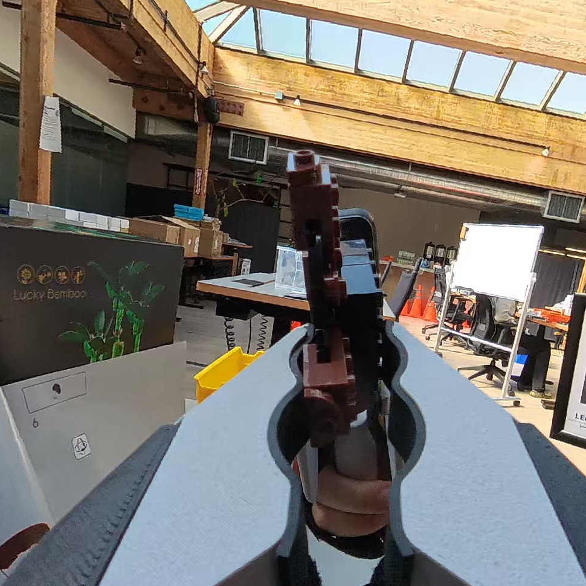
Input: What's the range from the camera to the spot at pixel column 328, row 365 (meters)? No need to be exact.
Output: 0.11 m.
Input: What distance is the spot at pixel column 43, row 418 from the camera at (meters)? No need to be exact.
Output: 0.34 m.
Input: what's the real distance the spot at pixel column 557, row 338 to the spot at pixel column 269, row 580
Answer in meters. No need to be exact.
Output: 5.28 m.
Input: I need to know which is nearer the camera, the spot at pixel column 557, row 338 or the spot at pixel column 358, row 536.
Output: The spot at pixel column 358, row 536.
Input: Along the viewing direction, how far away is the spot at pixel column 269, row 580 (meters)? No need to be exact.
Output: 0.06 m.
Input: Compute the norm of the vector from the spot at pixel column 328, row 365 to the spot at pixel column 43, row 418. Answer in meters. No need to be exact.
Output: 0.30 m.
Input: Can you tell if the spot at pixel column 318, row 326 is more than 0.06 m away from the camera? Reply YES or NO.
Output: YES.
